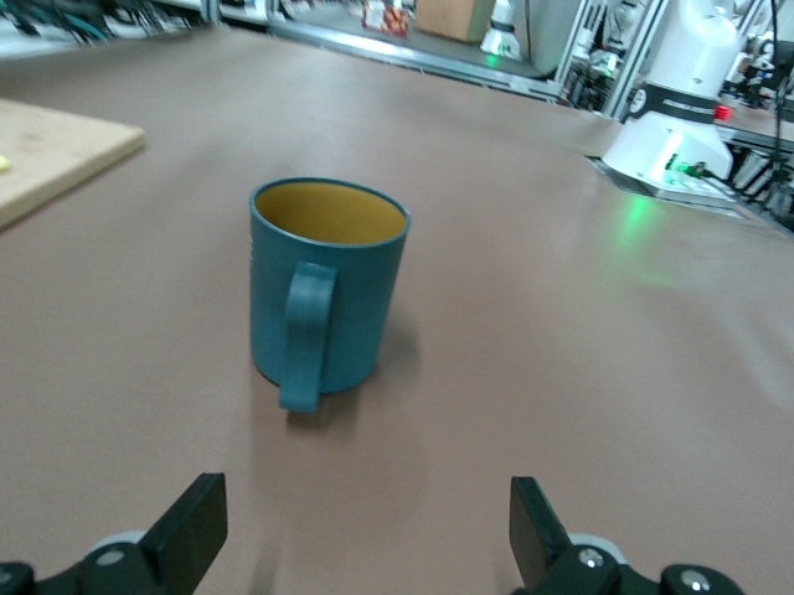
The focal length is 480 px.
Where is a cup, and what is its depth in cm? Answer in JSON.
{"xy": [302, 347], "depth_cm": 21.4}
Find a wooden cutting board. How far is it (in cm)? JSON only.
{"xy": [56, 149], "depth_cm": 41.7}
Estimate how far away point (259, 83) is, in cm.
86.0
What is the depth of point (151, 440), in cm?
22.0
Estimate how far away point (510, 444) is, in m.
0.263
